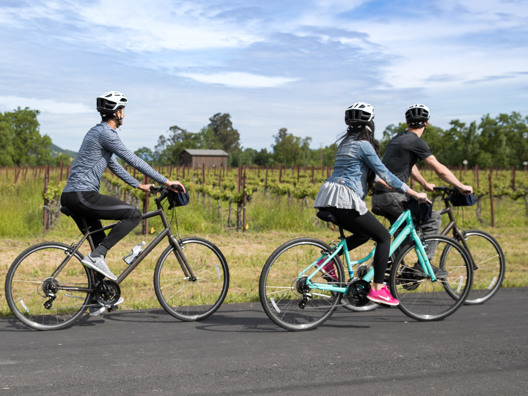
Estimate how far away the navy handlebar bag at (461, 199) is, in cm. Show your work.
Opposite edges: (449, 198), (476, 198)
Real size ≈ 26.8 cm
Size in pixels = 476 - 449 = 27 px
Focal length ≈ 580 px
Distance = focal length × real size / size in pixels = 580 × 26.8 / 27 = 575.7 cm
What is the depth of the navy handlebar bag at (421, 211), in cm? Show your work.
Opposite edges: (419, 200), (419, 223)
Real size ≈ 21.8 cm
Size in pixels = 223 - 200 = 23 px
Distance = focal length × real size / size in pixels = 580 × 21.8 / 23 = 549.7 cm
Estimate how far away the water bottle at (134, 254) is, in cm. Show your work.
Opposite edges: (145, 242), (125, 262)
Real size ≈ 25.6 cm
Size in pixels = √((145 - 125)² + (262 - 242)²) = 28 px
Distance = focal length × real size / size in pixels = 580 × 25.6 / 28 = 530.3 cm
